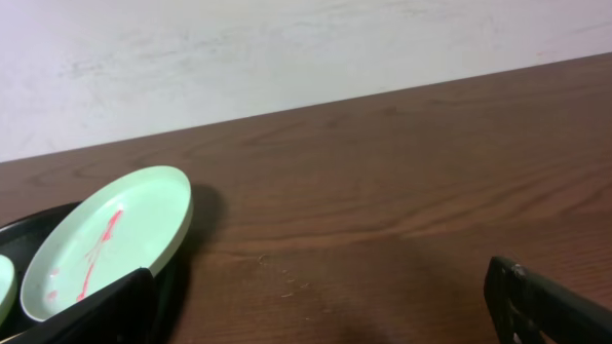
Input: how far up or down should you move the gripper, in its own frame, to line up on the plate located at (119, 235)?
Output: down: 14.9 cm
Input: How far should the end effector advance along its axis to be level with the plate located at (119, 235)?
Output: 23.0 cm
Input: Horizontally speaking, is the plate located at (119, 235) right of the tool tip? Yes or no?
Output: no
